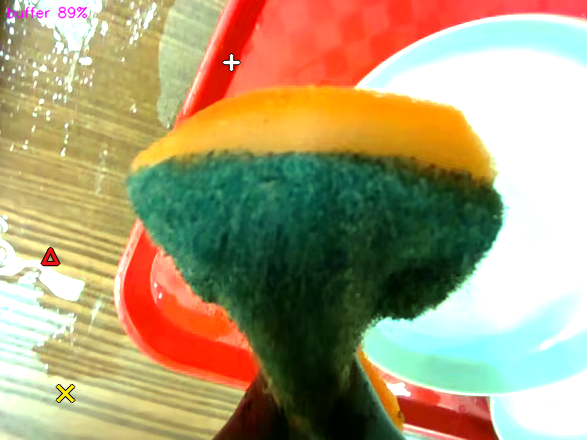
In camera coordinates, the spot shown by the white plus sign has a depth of 17.8 cm.
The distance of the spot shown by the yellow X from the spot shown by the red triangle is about 8.2 cm.
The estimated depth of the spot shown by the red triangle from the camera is 20.0 cm.
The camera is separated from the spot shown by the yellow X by 22.5 cm.
